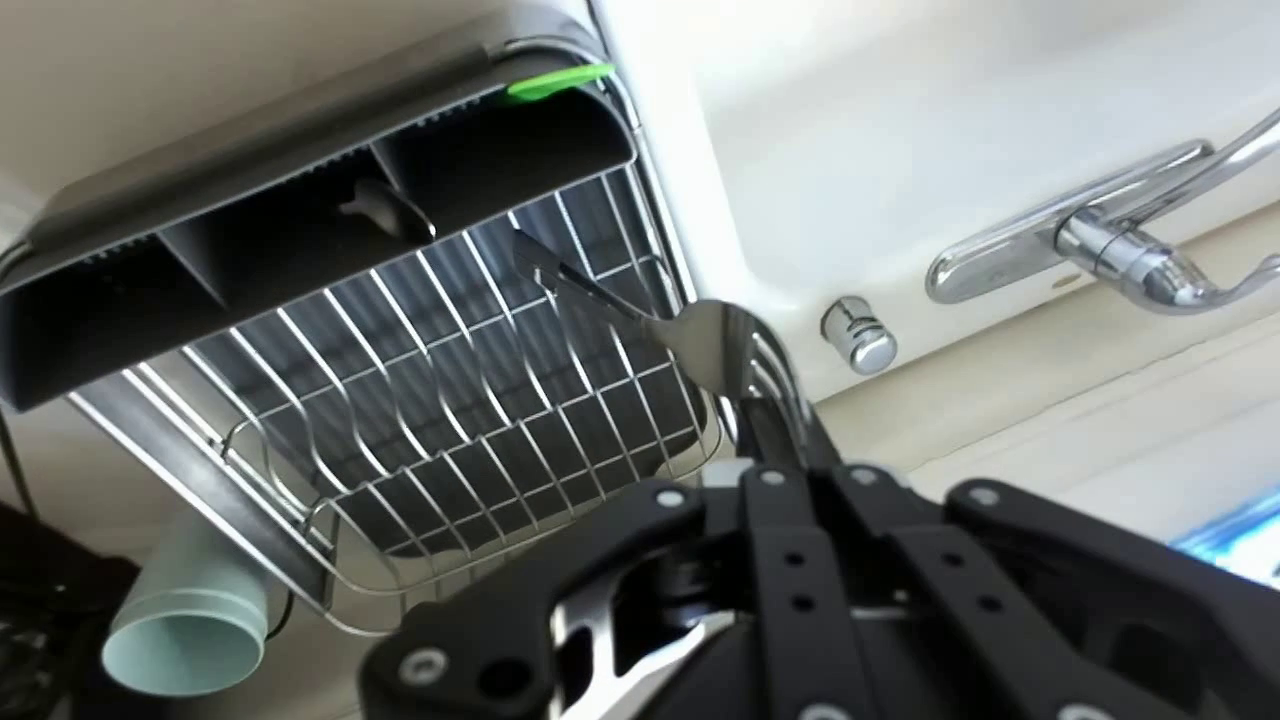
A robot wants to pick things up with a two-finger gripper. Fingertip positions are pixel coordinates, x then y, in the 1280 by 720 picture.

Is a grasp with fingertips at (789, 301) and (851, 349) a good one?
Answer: No

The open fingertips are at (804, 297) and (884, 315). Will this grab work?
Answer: No

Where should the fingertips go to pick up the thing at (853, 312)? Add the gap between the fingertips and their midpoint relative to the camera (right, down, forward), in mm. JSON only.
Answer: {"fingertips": [[828, 359], [888, 312]], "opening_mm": 61, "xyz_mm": [178, -23, 606]}

